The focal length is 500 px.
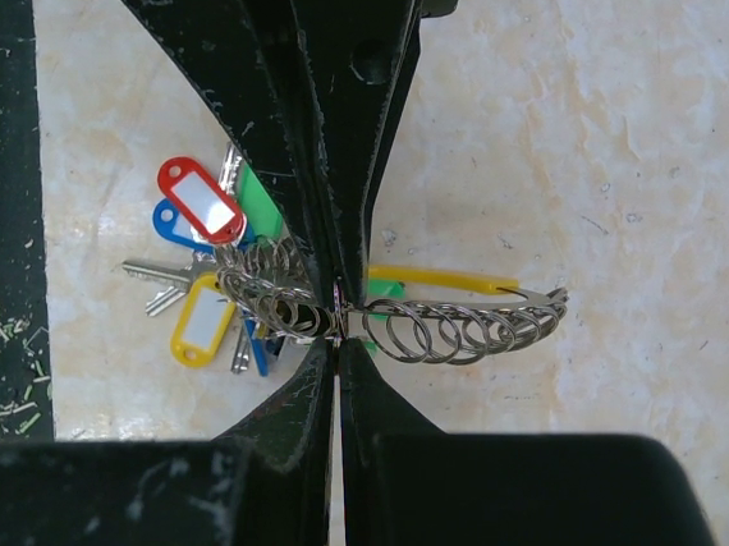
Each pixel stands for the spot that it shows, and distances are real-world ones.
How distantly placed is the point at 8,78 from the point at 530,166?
0.27 meters

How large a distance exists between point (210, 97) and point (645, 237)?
10.91 inches

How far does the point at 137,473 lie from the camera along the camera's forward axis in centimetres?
3.2

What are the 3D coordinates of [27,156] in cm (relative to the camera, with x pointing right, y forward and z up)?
(-16.4, 23.9, 5.7)

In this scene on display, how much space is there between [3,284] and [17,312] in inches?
0.59

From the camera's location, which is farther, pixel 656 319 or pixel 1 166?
pixel 656 319

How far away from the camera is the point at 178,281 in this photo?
23.9 cm

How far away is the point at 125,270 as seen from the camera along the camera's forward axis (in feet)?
0.77

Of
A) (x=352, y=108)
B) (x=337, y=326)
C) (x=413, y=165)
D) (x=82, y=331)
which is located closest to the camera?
(x=352, y=108)

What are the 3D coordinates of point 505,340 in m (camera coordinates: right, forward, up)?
(0.041, 0.145, -0.020)

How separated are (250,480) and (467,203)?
25.0 cm

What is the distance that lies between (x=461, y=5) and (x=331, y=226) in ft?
0.67

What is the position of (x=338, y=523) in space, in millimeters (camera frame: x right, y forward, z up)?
(-4, 81, -41)

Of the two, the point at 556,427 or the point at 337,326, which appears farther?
the point at 556,427

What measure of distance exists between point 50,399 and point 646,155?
0.35m

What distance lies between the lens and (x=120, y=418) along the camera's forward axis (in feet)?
0.77

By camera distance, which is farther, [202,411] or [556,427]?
[556,427]

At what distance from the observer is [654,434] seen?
298mm

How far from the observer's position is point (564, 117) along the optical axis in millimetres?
279

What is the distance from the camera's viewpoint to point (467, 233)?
0.883 feet

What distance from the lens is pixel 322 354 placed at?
123 millimetres

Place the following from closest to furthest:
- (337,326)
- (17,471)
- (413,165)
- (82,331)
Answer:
(17,471) < (337,326) < (82,331) < (413,165)

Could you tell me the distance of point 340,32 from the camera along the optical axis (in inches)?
3.11
